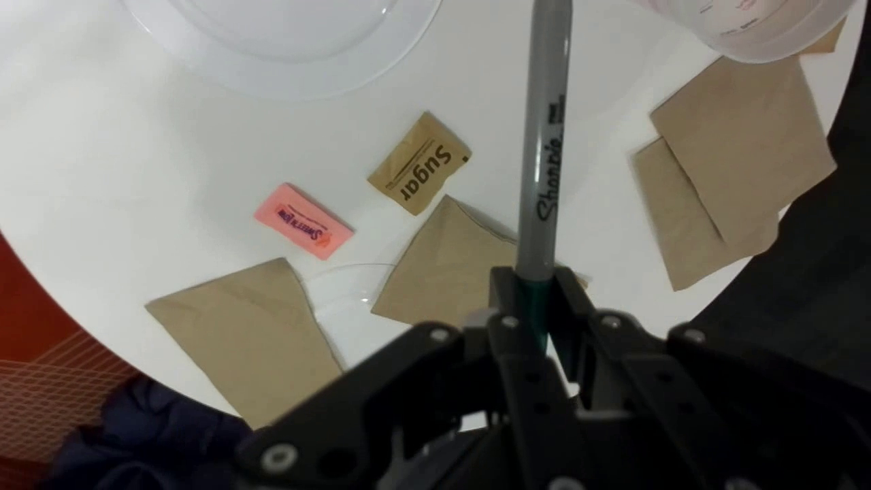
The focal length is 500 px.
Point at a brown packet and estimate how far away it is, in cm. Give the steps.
Location: (431, 154)
Edge pixels: (391, 198), (450, 132)
Size in pixels = √((450 - 391)² + (198 - 132)²) = 89 px
Real size ≈ 6.3 cm
Depth = focal length × real size / size in pixels = 500 × 6.3 / 89 = 35.4 cm
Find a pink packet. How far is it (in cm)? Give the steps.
Location: (288, 213)
Edge pixels: (267, 198), (336, 248)
Size in pixels = √((336 - 267)² + (248 - 198)²) = 85 px
Real size ≈ 6.1 cm
Depth = focal length × real size / size in pixels = 500 × 6.1 / 85 = 35.9 cm
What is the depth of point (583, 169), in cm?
38.3
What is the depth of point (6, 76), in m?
0.270
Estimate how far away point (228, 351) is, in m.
0.405
